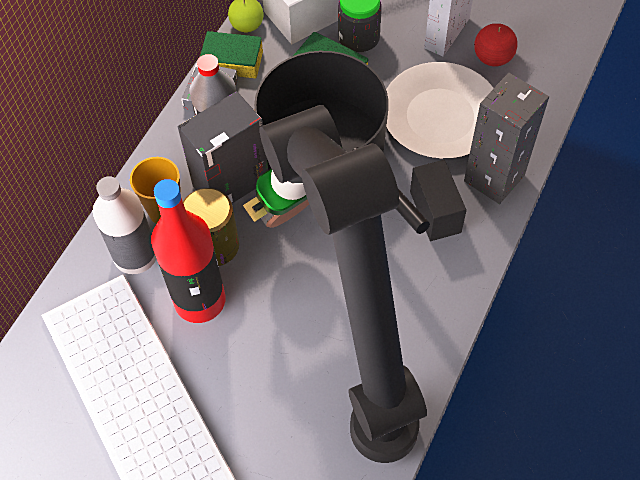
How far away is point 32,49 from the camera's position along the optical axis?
1700 mm

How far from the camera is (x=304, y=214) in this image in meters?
1.45

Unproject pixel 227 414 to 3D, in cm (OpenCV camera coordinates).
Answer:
(-12.7, 23.9, 129.8)

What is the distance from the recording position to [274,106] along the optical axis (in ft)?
4.95

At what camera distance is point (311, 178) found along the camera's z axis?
3.006ft

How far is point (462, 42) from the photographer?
1608 millimetres

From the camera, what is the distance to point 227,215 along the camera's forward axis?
1.32 meters

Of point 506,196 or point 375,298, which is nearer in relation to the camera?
point 375,298

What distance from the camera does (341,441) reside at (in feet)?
4.19

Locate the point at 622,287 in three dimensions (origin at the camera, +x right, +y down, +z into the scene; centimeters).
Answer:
(69.4, 10.9, 217.5)

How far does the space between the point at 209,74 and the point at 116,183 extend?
0.22 m

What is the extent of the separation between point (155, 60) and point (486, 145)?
3.400ft

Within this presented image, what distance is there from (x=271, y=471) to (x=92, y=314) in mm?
345

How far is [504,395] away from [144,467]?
1.02 meters

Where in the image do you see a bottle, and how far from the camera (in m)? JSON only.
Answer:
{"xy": [123, 227], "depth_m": 1.289}

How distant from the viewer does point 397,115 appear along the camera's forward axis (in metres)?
1.52

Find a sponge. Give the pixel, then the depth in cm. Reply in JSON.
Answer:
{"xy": [235, 52], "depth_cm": 155.9}

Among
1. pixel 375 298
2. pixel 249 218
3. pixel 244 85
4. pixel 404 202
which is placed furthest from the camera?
pixel 244 85

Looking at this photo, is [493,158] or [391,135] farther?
[391,135]
